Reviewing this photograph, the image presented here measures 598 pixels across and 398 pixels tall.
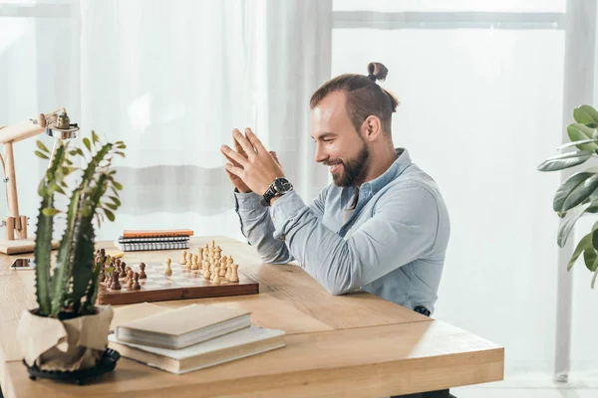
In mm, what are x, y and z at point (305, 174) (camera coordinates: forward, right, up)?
(3404, 30, 113)

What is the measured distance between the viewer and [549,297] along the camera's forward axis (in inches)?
144

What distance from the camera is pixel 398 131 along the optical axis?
351cm

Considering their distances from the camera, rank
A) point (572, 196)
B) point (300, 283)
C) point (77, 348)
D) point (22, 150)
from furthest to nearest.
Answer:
point (22, 150) → point (572, 196) → point (300, 283) → point (77, 348)

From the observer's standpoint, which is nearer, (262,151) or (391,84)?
(262,151)

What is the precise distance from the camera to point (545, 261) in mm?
3646

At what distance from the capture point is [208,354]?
3.66ft

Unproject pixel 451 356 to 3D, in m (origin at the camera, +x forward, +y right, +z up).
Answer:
(1.22, 0.25, -0.26)

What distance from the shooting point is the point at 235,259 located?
7.26ft

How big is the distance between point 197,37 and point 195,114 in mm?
344

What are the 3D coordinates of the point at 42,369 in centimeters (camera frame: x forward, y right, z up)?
(104, -36, -24)

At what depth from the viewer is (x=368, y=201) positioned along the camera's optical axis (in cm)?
204

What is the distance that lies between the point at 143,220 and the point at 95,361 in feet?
7.30

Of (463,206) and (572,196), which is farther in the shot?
(463,206)

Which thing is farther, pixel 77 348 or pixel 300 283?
pixel 300 283

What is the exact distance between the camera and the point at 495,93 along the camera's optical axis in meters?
3.59

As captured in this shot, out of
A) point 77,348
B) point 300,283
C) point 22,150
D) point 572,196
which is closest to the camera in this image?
point 77,348

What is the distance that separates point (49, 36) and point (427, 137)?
1770 mm

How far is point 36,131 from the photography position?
7.76 feet

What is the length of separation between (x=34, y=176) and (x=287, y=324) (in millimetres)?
2140

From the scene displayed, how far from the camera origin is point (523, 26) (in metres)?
3.58

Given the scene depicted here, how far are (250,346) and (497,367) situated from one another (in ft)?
1.42

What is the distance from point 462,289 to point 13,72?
2.30 m
